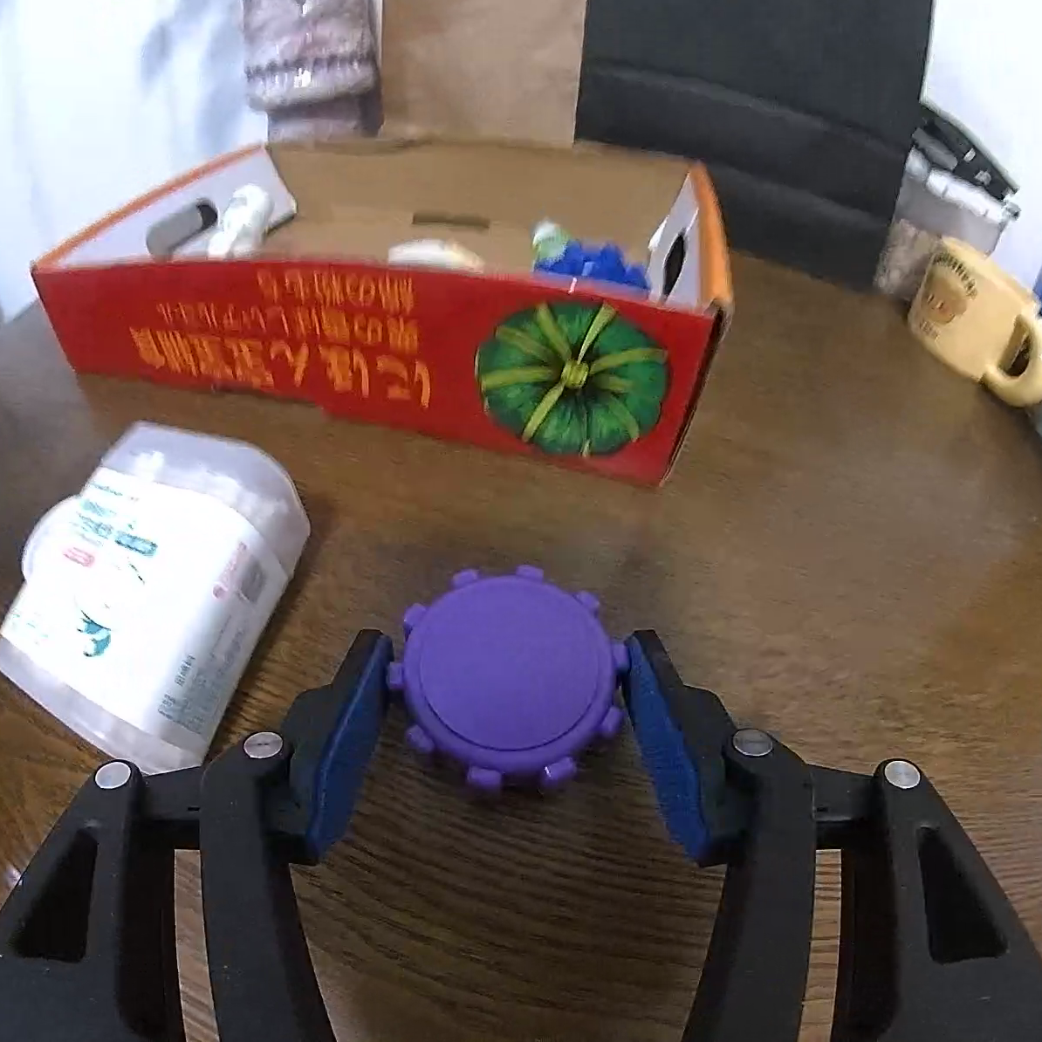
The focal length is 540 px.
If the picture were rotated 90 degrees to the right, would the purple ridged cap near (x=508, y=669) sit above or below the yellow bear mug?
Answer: Above.
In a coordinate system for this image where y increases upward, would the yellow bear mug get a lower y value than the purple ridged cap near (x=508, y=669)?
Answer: No.
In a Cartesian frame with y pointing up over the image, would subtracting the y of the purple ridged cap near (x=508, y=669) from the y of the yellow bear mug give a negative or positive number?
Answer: Positive.
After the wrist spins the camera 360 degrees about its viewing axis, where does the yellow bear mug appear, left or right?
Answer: Right.
